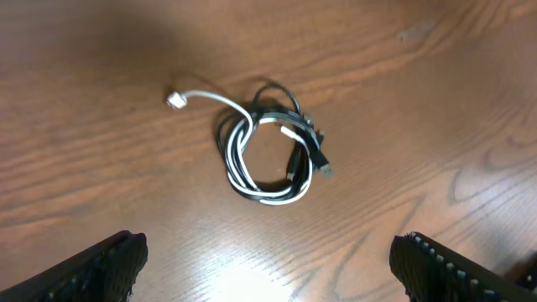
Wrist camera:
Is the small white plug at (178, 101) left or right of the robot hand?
left
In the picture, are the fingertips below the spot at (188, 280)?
no
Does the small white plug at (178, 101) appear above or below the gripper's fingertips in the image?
above
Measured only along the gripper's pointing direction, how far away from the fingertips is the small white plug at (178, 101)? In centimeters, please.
20.4 cm
